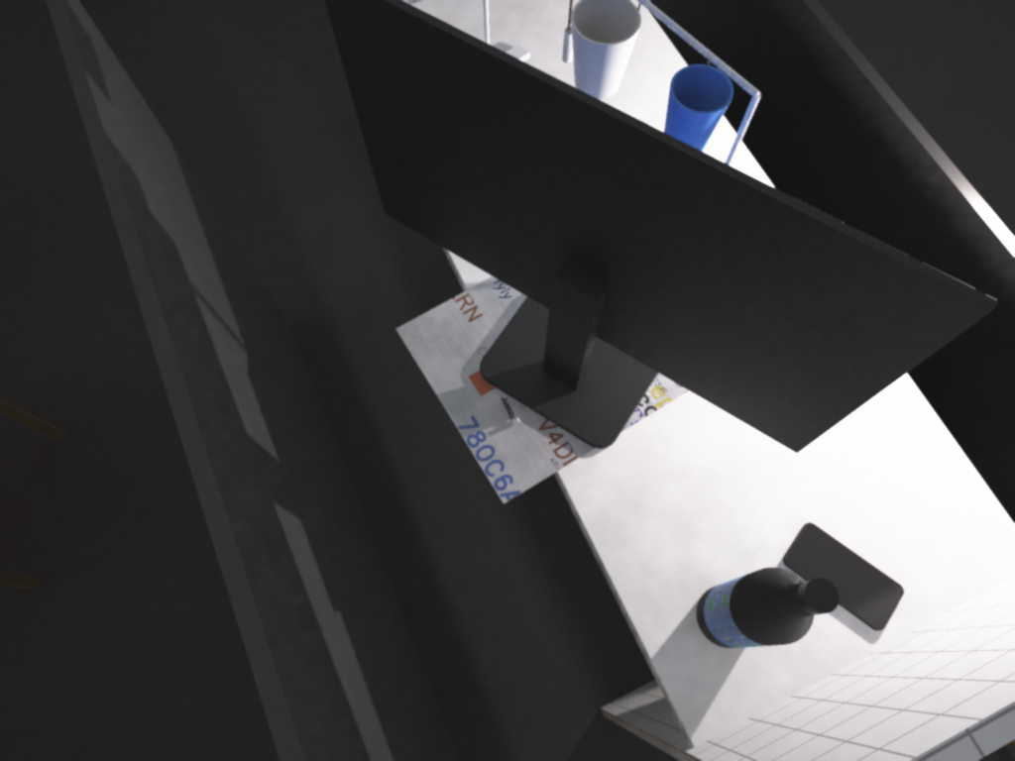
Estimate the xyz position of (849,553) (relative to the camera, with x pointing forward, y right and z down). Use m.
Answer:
(0.931, 0.440, 0.222)

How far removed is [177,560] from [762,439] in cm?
147.5

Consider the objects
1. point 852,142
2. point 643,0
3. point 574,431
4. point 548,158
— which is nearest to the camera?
point 548,158

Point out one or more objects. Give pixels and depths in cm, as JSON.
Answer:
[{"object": "phone", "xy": [846, 574], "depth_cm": 92.2}, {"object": "cup", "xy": [603, 58], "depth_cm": 84.1}]

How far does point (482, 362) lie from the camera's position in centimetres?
102.7

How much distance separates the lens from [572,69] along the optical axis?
4.049ft

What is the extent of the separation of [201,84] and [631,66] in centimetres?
170.4

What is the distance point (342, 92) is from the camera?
234.5 cm

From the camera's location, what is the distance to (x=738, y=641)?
80.1 cm

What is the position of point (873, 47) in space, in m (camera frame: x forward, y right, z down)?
(2.403, 1.214, -1.106)

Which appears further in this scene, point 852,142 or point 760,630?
point 852,142

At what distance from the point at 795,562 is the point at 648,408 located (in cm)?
27.2

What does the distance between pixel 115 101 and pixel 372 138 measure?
0.453 metres

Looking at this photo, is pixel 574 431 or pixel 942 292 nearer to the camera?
pixel 942 292

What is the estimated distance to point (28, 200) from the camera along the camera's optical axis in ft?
7.219

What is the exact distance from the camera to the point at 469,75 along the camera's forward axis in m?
0.619

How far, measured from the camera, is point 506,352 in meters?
1.033

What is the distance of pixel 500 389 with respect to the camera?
1.019 metres
